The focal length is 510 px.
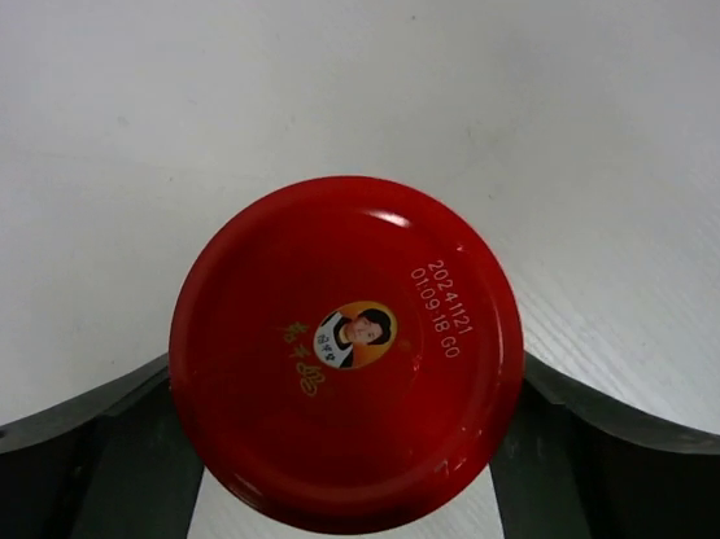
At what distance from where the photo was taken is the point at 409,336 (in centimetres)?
9.2

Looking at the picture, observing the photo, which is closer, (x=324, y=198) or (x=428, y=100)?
(x=324, y=198)

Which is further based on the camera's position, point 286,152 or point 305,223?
point 286,152

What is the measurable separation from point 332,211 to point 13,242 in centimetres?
21.7

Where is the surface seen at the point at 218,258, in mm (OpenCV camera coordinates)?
(-27, -2, 97)

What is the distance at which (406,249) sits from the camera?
0.094 m

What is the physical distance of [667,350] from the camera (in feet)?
0.711

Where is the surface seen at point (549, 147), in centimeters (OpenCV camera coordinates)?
(8.7, -5.6, 23.3)

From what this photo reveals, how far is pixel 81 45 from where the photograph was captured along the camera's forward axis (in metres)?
0.256

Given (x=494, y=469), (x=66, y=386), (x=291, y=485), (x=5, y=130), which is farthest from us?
(x=5, y=130)

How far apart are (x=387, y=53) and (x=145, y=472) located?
211 millimetres

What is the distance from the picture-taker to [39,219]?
244mm

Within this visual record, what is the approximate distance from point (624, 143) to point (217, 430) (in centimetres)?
22.0

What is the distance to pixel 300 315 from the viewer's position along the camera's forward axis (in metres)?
0.095

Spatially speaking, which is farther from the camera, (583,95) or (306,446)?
(583,95)

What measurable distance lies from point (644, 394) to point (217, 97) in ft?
0.772

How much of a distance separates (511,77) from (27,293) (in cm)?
24.8

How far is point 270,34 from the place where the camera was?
250 mm

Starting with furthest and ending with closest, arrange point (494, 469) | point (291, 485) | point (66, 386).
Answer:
point (66, 386)
point (494, 469)
point (291, 485)

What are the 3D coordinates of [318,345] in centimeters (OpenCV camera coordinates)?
(-0.8, 1.4, 9.4)

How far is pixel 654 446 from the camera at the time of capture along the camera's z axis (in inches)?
2.44

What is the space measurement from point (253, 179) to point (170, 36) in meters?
0.087

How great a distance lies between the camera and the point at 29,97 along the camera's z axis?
254 mm
